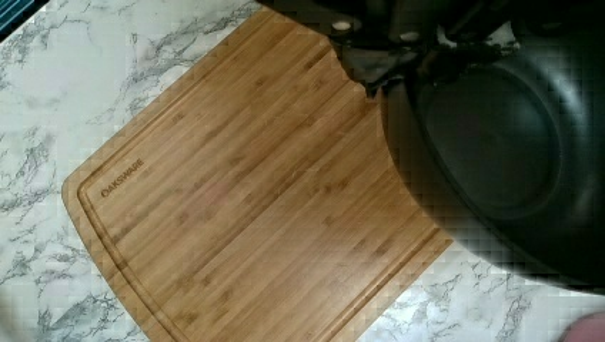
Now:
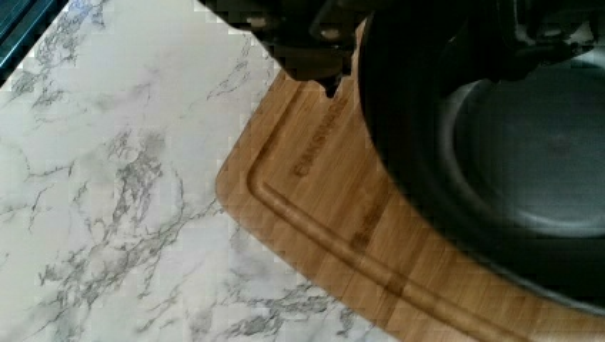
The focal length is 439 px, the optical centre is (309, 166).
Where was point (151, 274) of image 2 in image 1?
[25, 214]
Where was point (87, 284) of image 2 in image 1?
out of view
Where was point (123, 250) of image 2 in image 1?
[15, 196]
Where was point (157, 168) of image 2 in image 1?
[46, 156]
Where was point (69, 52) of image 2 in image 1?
[21, 57]
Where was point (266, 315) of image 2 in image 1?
[70, 255]
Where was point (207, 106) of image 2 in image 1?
[84, 129]
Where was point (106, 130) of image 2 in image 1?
[27, 121]
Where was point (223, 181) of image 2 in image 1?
[66, 183]
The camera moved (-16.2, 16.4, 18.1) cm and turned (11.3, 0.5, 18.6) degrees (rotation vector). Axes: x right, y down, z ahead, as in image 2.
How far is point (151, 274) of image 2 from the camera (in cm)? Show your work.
Match in image 1: (25, 214)
Lens distortion: small
With the camera's turn undone = (25, 214) rotated by (-11.3, -0.5, -18.6) degrees = (48, 401)
Shift in y = 401 - 274 = 127 px
Pixels from centre = 401 - 166 = 235 px
Depth = (focal length × move down - pixels from centre × move ahead) / shift = (439 × 16.4 - 235 × 18.1) / 127 = (7199.6 - 4253.5) / 127 = 2946.1 / 127 = 23.2 cm
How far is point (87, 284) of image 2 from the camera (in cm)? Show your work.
Match in image 1: out of view, so can't triangulate
Estimated depth ≈ 24.2 cm
